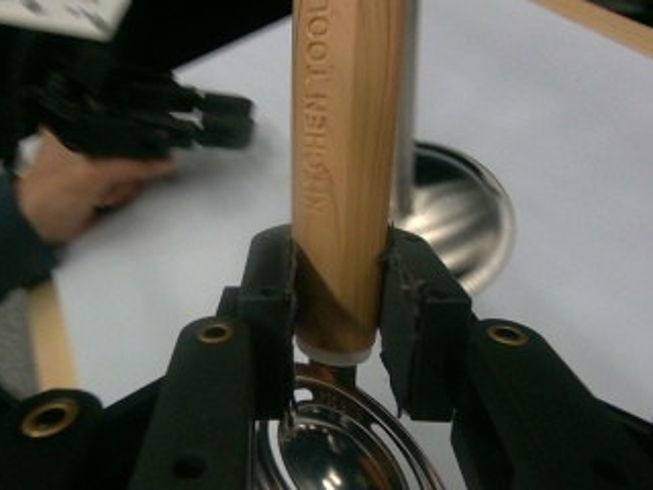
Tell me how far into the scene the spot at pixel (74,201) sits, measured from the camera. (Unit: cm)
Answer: 30.5 cm
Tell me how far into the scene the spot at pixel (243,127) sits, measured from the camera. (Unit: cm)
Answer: 31.2 cm
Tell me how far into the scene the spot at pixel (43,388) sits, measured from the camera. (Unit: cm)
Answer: 29.5 cm
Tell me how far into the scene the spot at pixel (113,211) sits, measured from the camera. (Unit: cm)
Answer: 36.0 cm
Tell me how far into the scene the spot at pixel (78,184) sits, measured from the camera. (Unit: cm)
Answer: 29.7 cm
